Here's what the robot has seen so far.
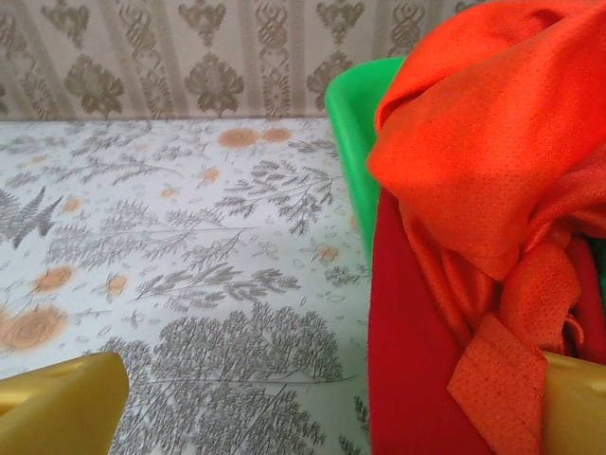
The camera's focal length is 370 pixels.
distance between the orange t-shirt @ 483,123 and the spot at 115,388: 11.5 cm
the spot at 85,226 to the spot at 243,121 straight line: 19.7 cm
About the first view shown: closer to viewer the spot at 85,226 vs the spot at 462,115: the spot at 462,115
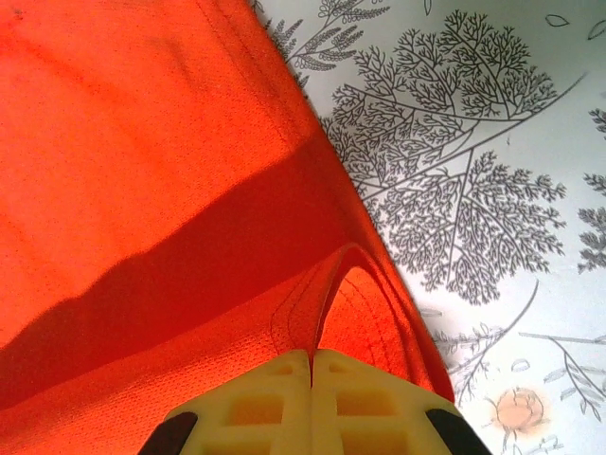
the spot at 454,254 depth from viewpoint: 14.5 cm
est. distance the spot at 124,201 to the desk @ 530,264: 19.2 cm
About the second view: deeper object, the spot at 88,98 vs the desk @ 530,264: the spot at 88,98
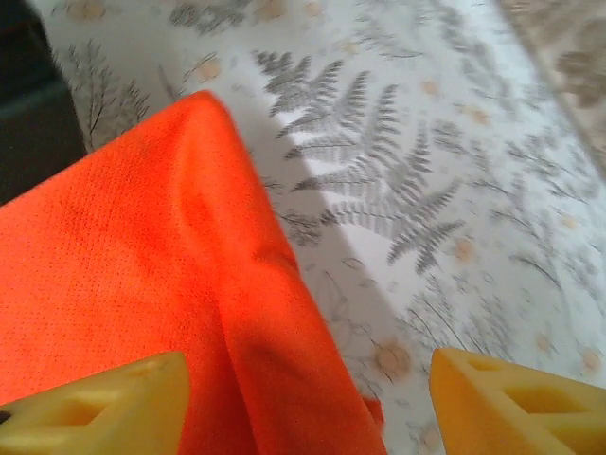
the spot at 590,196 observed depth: 27.1 cm
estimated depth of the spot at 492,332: 21.9 cm
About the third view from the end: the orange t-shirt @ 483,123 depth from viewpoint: 9.7 cm
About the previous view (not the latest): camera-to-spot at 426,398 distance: 6.6 cm
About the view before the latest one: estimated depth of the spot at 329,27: 14.5 cm
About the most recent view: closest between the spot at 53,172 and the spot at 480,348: the spot at 53,172
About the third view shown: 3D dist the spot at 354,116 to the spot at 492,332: 15.3 cm
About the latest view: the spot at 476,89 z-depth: 25.6 cm
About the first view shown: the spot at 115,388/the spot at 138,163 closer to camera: the spot at 115,388
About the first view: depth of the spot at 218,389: 19.6 cm
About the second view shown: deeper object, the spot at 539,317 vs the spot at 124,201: the spot at 124,201
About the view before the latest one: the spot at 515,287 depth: 13.9 cm
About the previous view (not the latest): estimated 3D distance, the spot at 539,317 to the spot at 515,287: 1.4 cm
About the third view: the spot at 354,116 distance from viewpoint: 21.9 cm
